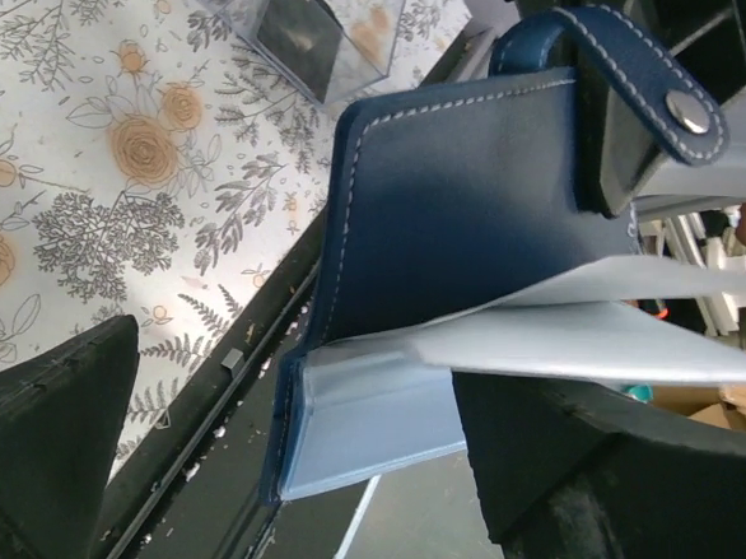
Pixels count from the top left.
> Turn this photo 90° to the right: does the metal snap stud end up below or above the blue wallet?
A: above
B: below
B: below
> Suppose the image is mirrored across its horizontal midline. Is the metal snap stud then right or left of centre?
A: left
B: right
B: right
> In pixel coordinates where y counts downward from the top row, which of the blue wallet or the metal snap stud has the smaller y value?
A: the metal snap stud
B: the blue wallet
A: the metal snap stud
